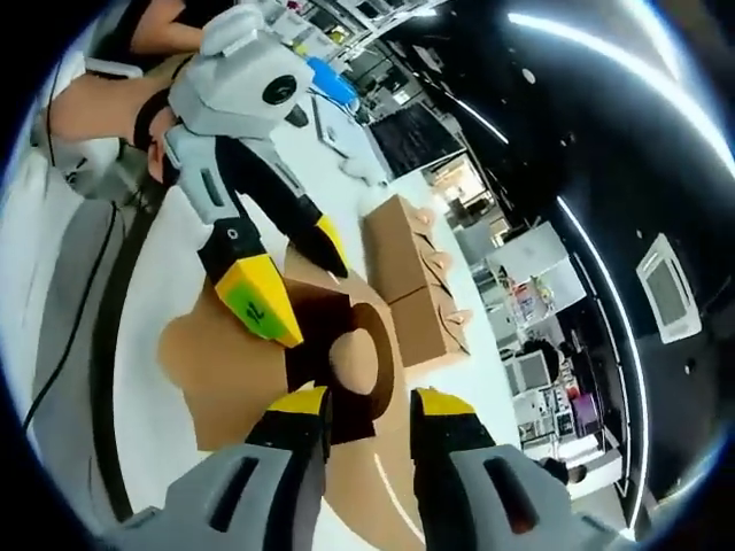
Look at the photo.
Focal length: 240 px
the surface at 244,223 camera distance: 10.2 cm
the surface at 338,460 distance from viewpoint: 17.8 cm
the surface at 206,121–the surface at 394,269 distance: 31.6 cm
farther from lens, the surface at 504,129 or the surface at 338,475: the surface at 504,129
